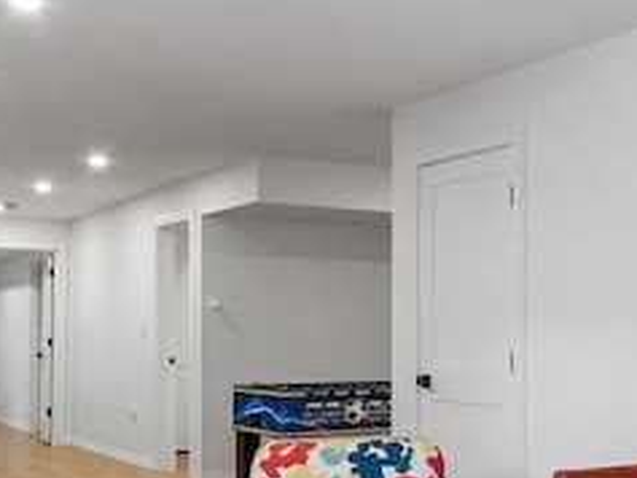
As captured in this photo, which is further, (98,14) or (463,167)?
(463,167)

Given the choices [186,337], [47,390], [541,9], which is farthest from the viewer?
[47,390]

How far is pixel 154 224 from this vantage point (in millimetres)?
8899

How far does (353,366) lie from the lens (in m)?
8.52

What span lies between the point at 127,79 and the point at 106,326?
17.1 ft

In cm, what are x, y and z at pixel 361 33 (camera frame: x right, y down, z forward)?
(19, -84, 421)

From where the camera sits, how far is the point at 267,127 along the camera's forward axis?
20.1ft

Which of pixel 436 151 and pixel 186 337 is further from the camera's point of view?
pixel 186 337

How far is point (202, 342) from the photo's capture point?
7.86 m

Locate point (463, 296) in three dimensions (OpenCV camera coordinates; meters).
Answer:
(0.73, 0.29, 4.94)

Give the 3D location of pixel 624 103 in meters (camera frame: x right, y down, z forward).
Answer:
(1.26, -0.56, 4.02)

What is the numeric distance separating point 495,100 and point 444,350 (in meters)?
1.29

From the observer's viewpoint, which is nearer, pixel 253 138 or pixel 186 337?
pixel 253 138

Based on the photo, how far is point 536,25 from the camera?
401 centimetres

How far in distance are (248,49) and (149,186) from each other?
4.33m

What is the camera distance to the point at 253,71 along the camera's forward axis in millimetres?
4840

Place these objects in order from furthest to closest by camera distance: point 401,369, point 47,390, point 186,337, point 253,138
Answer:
point 47,390 > point 186,337 > point 253,138 > point 401,369

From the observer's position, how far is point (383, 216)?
311 inches

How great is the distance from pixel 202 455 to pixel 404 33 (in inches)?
179

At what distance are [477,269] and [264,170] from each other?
256 cm

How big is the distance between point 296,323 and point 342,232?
88 centimetres

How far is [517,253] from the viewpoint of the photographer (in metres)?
4.56

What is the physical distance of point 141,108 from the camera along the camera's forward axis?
571cm
